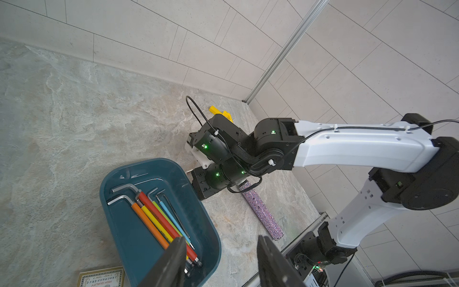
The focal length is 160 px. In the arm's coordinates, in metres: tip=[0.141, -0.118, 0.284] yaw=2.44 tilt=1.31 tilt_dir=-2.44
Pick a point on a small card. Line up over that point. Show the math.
Small card: at (109, 277)
Spot straight below the gripper: below the picture
Error right in the picture ≈ -0.046 m
Error up in the picture ≈ 0.012 m
Picture right, in the arm's axes = (cos(yaw), sin(yaw)) = (cos(2.44), sin(2.44)) = (-0.764, 0.645)
Picture up, in the arm's axes = (-sin(yaw), cos(yaw)) = (-0.645, -0.764)
Move = error right * picture right + error up * picture up = -0.046 * (-0.764, 0.645) + 0.012 * (-0.645, -0.764) = (0.027, -0.039) m
New position = tip + move = (0.141, -0.118) + (0.027, -0.039) = (0.168, -0.157) m
Length of the move = sqrt(0.027^2 + (-0.039)^2) = 0.047 m
Lined up before moving (within 0.02 m)? 0.047 >= 0.02, so no
